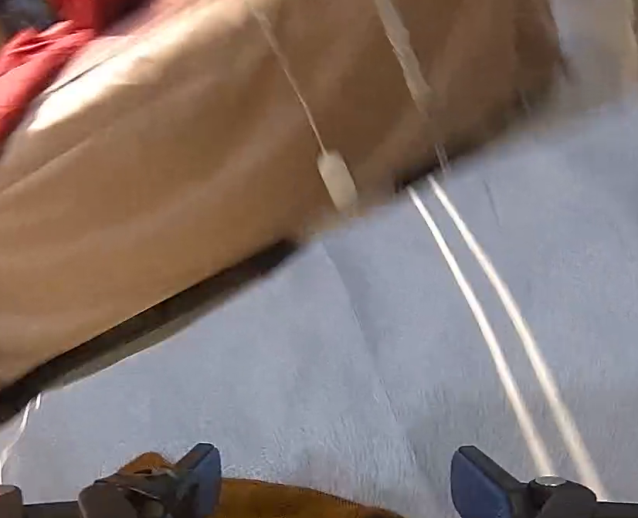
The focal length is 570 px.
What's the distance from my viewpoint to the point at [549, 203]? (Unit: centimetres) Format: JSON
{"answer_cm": 32.2}
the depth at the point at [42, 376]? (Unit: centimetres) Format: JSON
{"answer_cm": 124.5}
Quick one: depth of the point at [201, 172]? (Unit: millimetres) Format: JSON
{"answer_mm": 1022}
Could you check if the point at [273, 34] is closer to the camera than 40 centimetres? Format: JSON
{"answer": false}
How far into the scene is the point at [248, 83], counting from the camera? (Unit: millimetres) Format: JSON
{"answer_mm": 947}
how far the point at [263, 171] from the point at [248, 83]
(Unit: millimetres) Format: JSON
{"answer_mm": 180}
